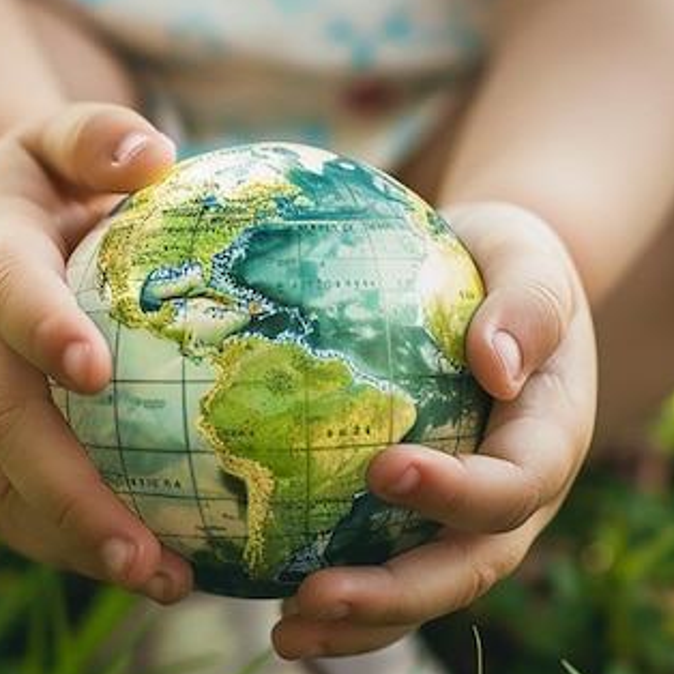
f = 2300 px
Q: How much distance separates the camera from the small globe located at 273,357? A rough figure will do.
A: That's 43 centimetres.
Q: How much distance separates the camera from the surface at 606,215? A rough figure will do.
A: That's 52 centimetres.
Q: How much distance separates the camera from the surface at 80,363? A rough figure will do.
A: That's 42 centimetres.
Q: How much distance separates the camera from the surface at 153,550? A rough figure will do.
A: That's 44 centimetres.
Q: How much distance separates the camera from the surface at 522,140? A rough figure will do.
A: That's 54 centimetres.
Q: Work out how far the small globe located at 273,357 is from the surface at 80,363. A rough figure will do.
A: Just about 4 centimetres.
